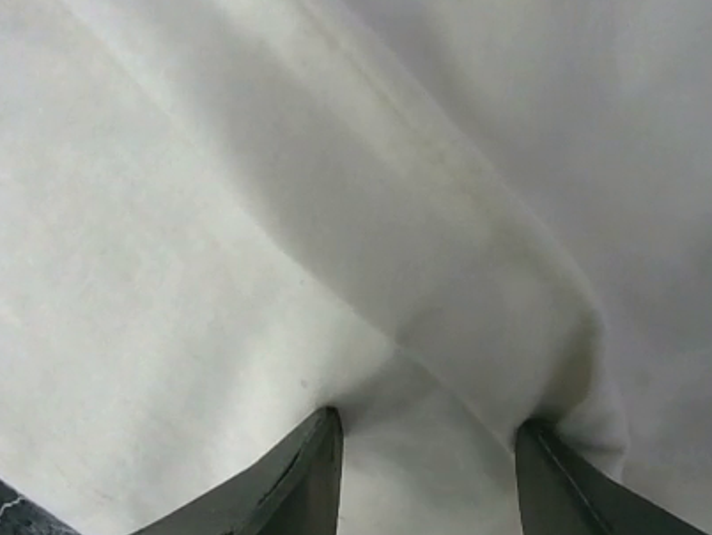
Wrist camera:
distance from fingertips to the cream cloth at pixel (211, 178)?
0.067m
